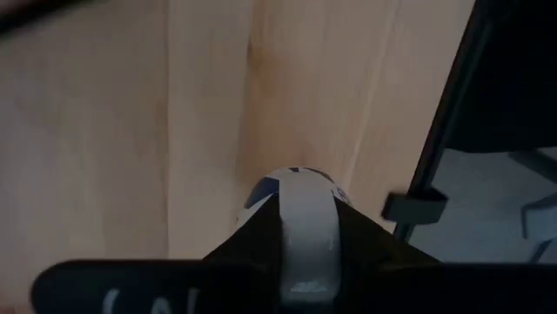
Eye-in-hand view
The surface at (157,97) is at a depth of 0.162 meters.
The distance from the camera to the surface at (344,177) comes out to 0.212 meters.
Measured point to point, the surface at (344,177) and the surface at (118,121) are 0.154 meters apart.
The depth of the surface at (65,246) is 0.182 meters.
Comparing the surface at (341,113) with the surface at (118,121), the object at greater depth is the surface at (341,113).
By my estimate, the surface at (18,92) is 0.146 meters from the camera.
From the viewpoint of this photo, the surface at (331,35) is 0.172 meters away.
